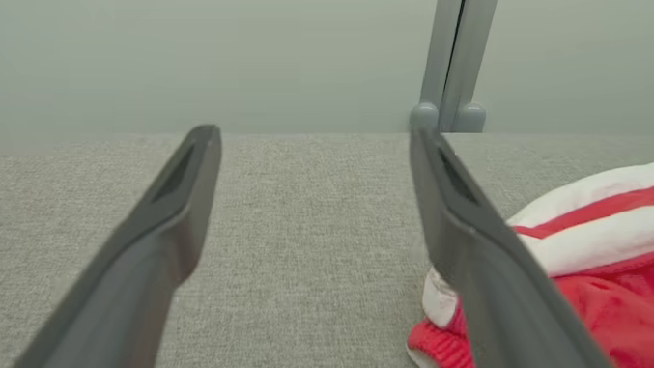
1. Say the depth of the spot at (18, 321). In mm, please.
Approx. 208 mm.
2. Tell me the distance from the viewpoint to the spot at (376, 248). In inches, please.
Approx. 10.0 in.
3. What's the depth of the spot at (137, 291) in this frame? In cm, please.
Approx. 6.8 cm.
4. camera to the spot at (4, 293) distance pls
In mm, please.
Approx. 219 mm.
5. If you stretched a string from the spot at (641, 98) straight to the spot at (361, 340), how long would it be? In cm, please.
Approx. 66.2 cm.
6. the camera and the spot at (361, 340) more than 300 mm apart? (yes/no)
No.
